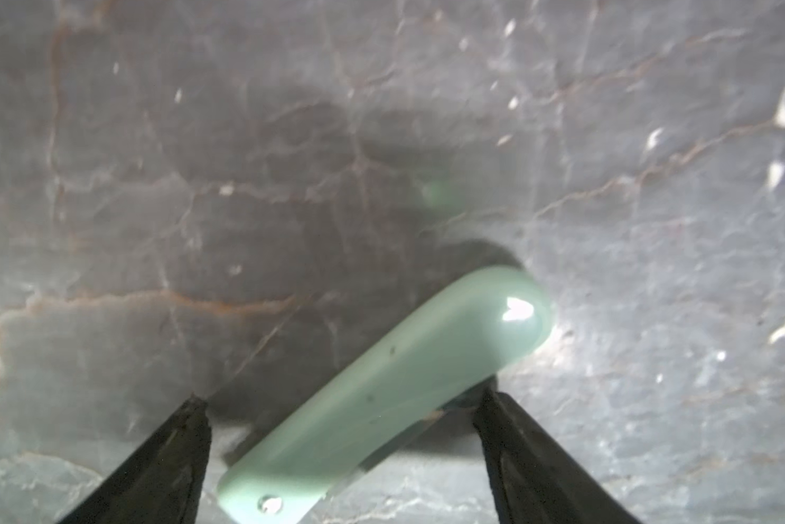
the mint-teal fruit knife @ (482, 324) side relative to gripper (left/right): Right
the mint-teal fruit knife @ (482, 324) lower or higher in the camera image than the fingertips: Higher
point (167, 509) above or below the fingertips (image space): Below
